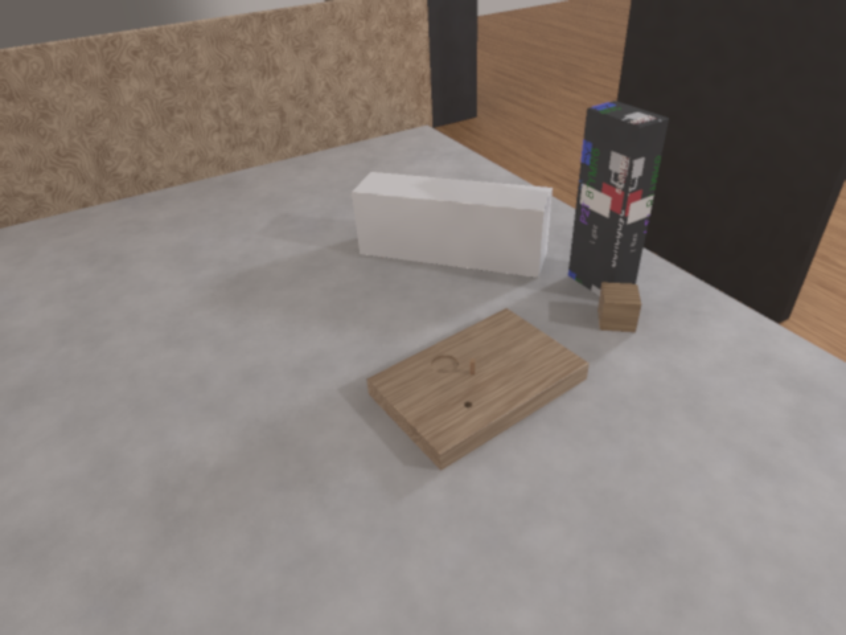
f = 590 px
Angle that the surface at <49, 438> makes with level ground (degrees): 0
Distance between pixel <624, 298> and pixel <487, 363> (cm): 17
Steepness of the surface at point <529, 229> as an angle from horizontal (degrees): 90
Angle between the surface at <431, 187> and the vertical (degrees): 90
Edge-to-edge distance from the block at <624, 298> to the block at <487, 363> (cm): 7
